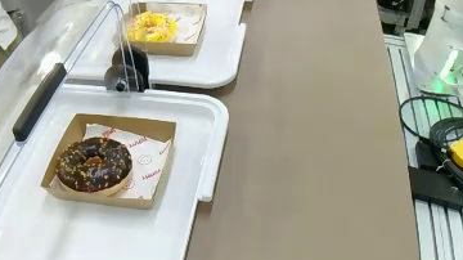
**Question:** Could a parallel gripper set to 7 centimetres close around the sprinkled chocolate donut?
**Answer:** no

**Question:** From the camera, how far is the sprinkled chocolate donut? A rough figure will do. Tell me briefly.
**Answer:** 55 centimetres.

